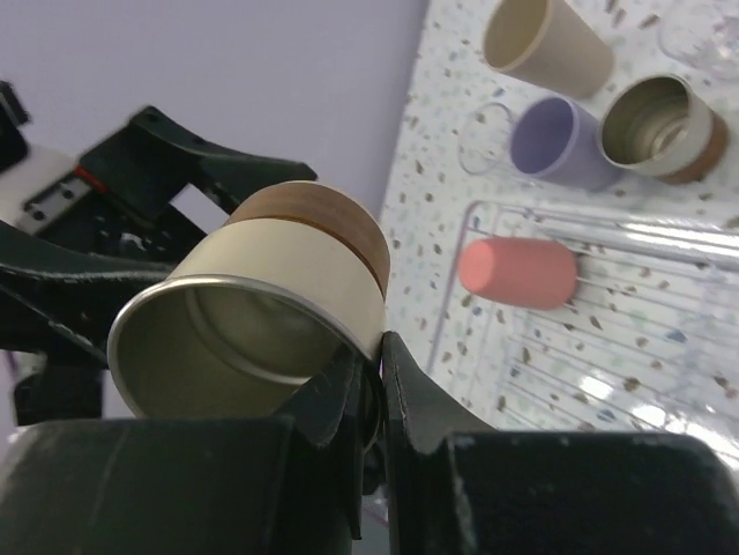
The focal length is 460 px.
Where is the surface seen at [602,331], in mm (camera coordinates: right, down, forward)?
(231, 48, 466)

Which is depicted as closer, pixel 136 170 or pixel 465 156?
pixel 136 170

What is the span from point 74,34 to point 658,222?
0.736 meters

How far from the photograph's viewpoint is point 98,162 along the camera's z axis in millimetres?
257

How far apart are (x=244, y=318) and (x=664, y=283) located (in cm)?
40.8

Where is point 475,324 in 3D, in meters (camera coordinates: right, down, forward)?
(0.131, 0.054, 0.618)

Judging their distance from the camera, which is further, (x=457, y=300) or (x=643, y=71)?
(x=457, y=300)

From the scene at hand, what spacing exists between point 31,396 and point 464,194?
0.552m

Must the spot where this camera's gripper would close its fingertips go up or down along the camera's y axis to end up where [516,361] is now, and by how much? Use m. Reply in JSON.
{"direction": "down", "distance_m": 0.075}

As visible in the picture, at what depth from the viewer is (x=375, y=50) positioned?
802 mm

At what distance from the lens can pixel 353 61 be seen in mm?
787

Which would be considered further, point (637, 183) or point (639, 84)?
point (637, 183)

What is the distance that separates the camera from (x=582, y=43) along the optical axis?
44.7 centimetres

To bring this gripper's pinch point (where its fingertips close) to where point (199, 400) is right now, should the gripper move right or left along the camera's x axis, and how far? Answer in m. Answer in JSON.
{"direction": "left", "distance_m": 0.058}

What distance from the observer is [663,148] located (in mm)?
435

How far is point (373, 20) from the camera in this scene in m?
0.787

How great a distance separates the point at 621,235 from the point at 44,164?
19.01 inches

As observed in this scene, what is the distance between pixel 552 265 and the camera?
17.85 inches

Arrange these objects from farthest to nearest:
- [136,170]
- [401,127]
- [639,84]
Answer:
1. [401,127]
2. [639,84]
3. [136,170]

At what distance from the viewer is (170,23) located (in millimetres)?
638

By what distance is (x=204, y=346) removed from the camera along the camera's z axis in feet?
0.519

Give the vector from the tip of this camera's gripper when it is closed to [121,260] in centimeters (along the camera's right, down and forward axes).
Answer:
(-11.2, -2.8, 5.0)

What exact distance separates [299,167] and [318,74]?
1.929 ft

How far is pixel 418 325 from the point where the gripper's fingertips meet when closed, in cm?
57.5

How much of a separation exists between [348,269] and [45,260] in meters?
0.152

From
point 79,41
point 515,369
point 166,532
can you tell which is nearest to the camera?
point 166,532

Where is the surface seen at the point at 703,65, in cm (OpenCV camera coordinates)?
(30.0, -20.2, 41.4)
